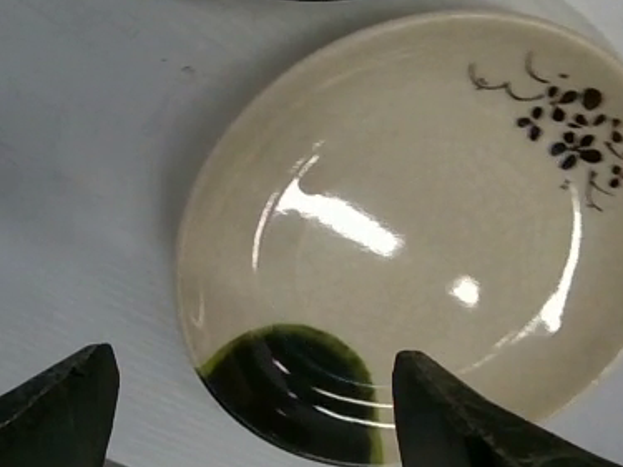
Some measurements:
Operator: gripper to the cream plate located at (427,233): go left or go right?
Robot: Right.
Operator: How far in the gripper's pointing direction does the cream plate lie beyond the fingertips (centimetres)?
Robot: Roughly 5.8 centimetres.
